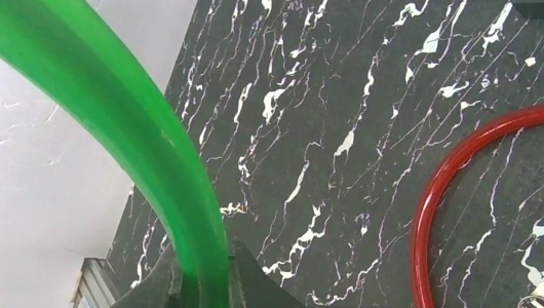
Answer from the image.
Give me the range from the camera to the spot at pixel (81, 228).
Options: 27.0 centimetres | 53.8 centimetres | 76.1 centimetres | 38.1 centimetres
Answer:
76.1 centimetres
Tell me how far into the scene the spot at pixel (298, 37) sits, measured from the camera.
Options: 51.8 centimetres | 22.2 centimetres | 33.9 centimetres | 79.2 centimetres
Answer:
51.8 centimetres
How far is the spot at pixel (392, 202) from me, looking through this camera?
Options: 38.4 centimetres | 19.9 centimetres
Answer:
38.4 centimetres
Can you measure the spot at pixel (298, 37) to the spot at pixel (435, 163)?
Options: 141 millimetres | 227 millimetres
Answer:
227 millimetres
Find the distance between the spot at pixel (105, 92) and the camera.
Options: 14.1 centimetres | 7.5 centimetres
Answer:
7.5 centimetres
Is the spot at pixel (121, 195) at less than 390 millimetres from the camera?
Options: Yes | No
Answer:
No
